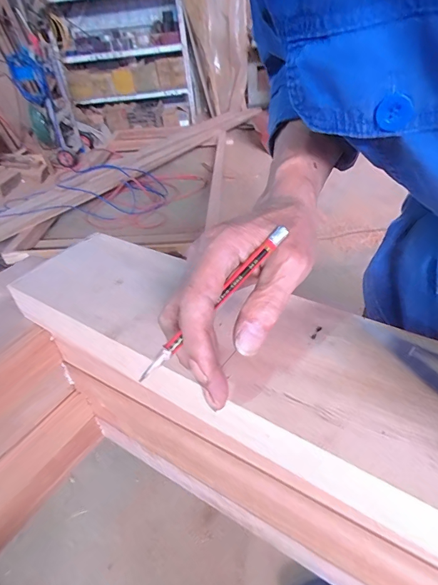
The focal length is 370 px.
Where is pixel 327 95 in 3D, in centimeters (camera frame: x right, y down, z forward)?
(5.9, -10.7, 20.3)

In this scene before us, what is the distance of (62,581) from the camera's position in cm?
93.5

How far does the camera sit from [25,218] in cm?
234.7

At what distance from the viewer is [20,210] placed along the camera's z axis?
7.845 ft

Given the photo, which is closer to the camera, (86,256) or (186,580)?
(86,256)

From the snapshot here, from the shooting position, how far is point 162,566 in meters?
0.971

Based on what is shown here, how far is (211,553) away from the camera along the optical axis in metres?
0.982

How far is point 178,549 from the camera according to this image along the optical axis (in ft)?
3.281

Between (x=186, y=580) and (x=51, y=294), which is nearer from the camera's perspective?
(x=51, y=294)

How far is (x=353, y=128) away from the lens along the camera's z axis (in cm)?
20.8

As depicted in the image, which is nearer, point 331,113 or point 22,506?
point 331,113

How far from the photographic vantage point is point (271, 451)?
0.802ft

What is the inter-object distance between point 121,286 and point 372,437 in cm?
24.3

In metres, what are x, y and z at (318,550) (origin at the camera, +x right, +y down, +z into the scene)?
(0.090, 0.235, 0.335)

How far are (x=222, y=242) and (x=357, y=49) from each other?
0.379 feet

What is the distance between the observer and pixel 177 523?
1054mm

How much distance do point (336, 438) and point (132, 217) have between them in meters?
2.555

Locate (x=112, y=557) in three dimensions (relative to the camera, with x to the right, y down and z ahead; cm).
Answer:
(-28.5, 71.3, 99.2)

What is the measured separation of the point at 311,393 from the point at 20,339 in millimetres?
287

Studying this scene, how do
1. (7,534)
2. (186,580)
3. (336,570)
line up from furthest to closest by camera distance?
(186,580)
(7,534)
(336,570)

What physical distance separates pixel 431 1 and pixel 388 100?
40mm

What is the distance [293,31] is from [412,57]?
6.4 cm

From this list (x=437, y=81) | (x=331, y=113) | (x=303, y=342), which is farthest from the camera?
(x=303, y=342)
